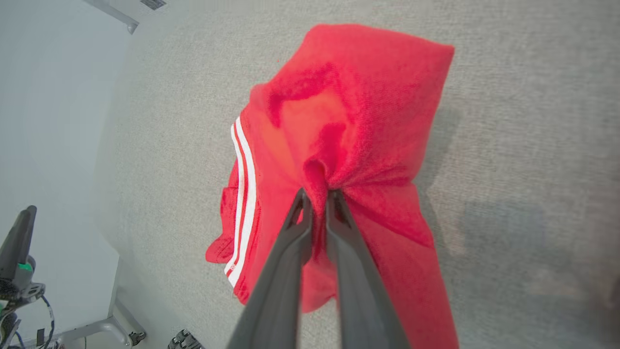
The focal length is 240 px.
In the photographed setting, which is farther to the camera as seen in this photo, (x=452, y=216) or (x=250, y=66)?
(x=250, y=66)

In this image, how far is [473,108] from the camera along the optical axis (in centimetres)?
13.7

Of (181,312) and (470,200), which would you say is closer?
(470,200)

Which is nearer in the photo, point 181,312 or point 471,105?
point 471,105

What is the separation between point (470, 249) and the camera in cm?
13.2

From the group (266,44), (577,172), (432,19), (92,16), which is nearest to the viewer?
(577,172)

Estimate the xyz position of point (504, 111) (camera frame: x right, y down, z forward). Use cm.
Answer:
(10.7, -3.4, 12.9)

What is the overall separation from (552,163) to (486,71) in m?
0.061

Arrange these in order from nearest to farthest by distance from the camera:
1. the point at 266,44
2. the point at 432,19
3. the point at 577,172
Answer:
1. the point at 577,172
2. the point at 432,19
3. the point at 266,44

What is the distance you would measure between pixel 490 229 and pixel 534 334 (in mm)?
57

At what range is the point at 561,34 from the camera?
4.71 inches

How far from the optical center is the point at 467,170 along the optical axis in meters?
0.135

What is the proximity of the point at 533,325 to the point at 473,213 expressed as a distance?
63 mm

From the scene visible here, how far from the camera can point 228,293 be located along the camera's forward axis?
0.221 m

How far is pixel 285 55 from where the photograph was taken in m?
0.213

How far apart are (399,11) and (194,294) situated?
0.313m

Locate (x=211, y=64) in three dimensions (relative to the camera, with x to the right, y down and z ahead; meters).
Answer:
(-0.113, -0.125, 0.273)

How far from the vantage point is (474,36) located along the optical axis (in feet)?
0.462

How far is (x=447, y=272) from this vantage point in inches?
5.42

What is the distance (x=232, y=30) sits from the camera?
0.259m

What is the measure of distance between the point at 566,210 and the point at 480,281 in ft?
0.182

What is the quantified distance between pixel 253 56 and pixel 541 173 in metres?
0.240

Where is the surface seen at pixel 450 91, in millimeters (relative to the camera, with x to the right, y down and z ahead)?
(86, -50, 145)
